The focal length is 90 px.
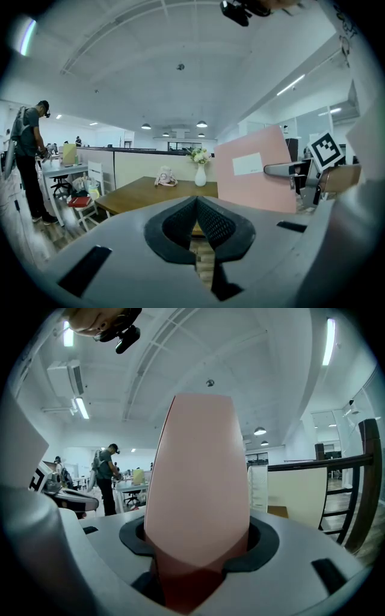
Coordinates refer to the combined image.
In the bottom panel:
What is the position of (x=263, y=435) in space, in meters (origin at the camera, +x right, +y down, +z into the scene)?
(4.208, -1.585, 4.879)

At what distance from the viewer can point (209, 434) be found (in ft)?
0.257

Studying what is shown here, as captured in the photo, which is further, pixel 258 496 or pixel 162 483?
pixel 258 496

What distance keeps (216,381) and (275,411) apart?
9.860 ft

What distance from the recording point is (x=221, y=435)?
79mm

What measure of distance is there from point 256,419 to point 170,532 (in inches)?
206.66

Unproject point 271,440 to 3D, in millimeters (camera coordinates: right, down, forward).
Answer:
(4624, -1296, 4638)

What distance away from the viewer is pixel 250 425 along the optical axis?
4418 mm

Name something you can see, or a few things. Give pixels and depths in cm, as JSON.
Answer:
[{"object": "folder", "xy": [198, 483], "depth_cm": 6.3}]

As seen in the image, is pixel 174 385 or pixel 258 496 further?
pixel 174 385

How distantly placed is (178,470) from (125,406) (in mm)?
4053

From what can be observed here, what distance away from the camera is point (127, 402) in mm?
2390

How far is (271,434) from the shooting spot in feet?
14.646

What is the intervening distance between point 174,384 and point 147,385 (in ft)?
2.703

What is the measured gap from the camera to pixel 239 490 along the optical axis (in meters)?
0.064

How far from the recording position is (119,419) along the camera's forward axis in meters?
3.094

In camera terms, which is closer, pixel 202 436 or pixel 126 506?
pixel 202 436

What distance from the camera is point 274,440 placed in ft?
14.778
